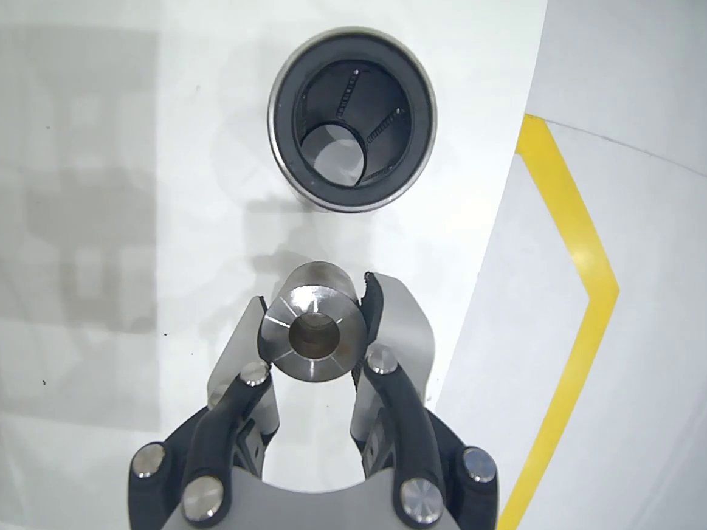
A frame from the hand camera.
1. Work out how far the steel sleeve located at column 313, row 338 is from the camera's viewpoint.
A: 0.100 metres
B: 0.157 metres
A
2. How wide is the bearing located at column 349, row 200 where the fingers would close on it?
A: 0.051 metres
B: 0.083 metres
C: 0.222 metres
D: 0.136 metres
A
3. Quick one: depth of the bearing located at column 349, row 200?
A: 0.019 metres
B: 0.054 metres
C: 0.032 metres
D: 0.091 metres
D
